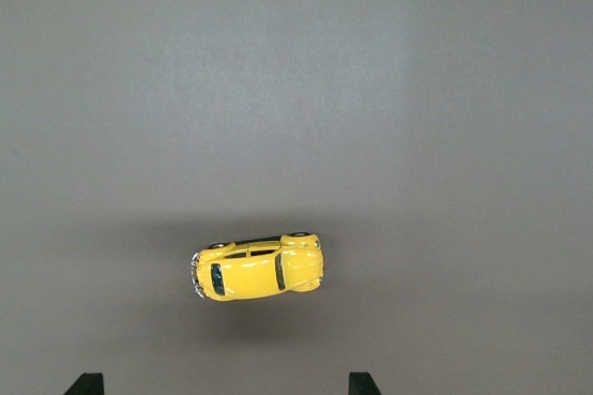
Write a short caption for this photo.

Yellow toy car on a grey surface

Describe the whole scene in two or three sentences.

A small yellow toy car rests on a plain grey surface. Two dark gripper tips poke into view along the bottom edge, and the rest of the surface is empty.

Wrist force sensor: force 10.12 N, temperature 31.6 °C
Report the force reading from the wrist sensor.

10.12 N

Robot, is the car @ 256,267 under 400 millimetres from your finger tips? Reply YES or NO.

YES.

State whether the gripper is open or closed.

Open

